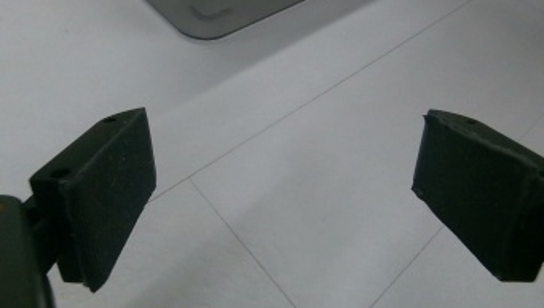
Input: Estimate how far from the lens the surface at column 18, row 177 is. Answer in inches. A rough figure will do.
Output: 6 inches.
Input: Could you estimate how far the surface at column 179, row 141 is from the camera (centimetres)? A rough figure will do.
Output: 17 centimetres.
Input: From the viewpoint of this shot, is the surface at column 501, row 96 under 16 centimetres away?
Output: No.
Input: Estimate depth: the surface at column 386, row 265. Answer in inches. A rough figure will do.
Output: 6 inches.
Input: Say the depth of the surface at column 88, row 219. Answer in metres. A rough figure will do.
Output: 0.07 metres.
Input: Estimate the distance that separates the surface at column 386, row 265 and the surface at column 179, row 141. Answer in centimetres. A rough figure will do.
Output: 11 centimetres.
